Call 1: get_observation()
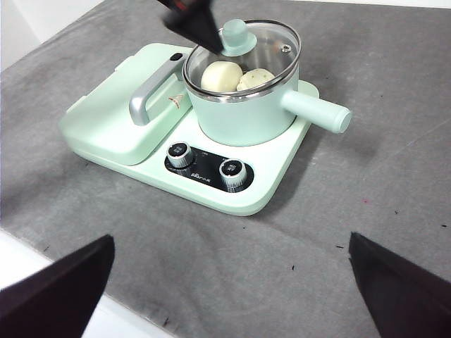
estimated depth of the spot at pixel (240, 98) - 15.0 inches
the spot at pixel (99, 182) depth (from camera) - 20.4 inches
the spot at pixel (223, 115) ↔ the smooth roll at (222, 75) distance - 2.5 inches
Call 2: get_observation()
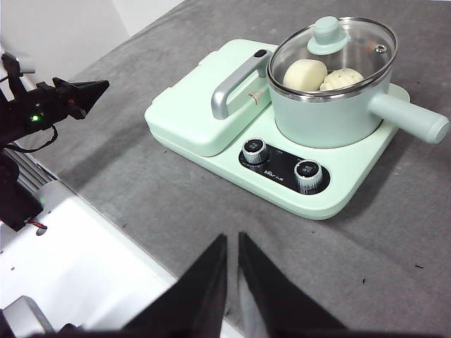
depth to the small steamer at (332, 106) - 14.7 inches
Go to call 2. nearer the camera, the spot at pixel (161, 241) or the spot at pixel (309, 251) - the spot at pixel (309, 251)
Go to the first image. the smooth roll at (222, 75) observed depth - 17.1 inches
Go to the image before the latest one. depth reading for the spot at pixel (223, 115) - 16.0 inches
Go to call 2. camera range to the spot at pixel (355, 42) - 15.5 inches
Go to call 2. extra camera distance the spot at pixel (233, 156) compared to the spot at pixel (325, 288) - 3.6 inches
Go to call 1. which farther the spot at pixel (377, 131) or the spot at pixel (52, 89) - the spot at pixel (52, 89)
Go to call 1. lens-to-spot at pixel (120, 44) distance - 32.0 inches
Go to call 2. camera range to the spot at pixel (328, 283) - 14.4 inches
